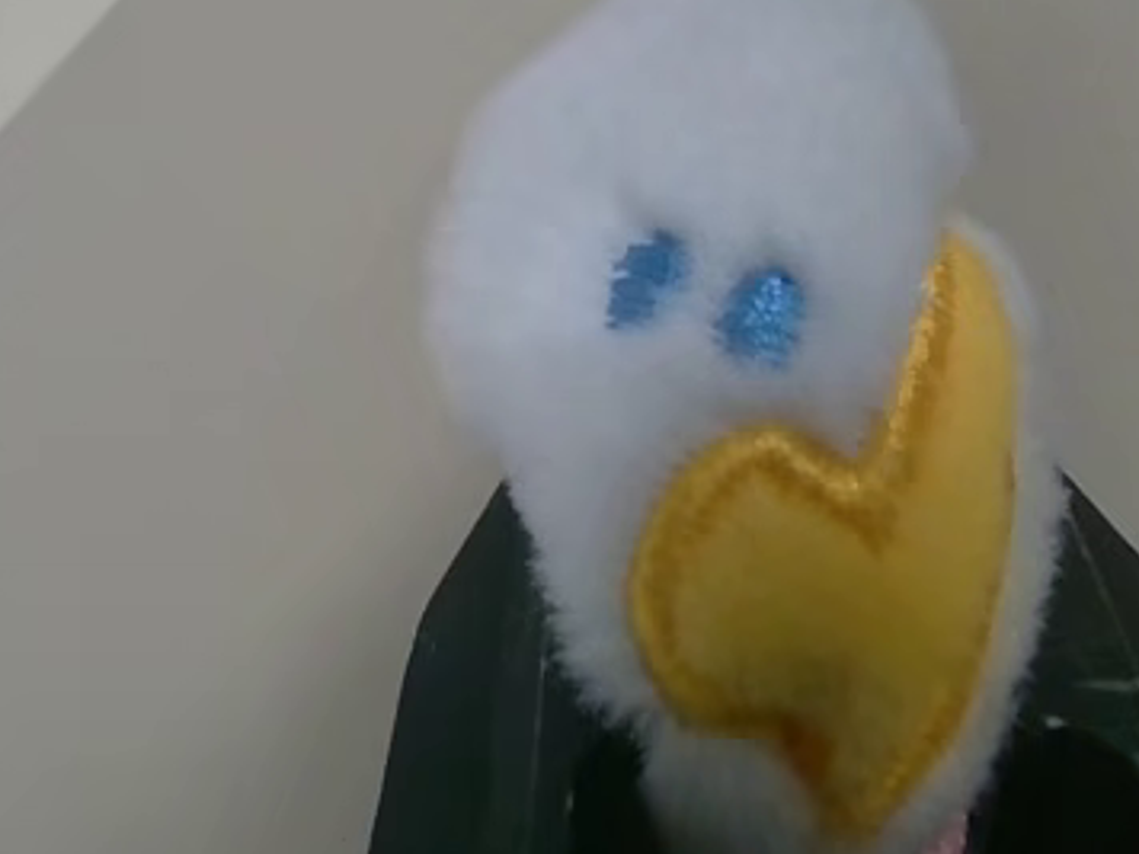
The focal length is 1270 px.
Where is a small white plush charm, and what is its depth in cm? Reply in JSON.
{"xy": [721, 324], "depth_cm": 7.5}
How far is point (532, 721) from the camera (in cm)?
6.1
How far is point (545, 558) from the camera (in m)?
0.068
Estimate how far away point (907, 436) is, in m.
0.063
